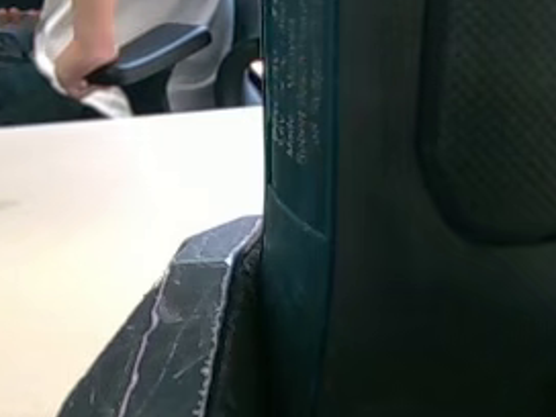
| closest to lens, the surface at (x=111, y=27) or the surface at (x=199, y=305) | the surface at (x=199, y=305) |
| estimated 3D distance, the surface at (x=456, y=348) to the surface at (x=111, y=27) | 42.9 inches |
| camera-to-surface at (x=479, y=387) distance | 2.7 inches |
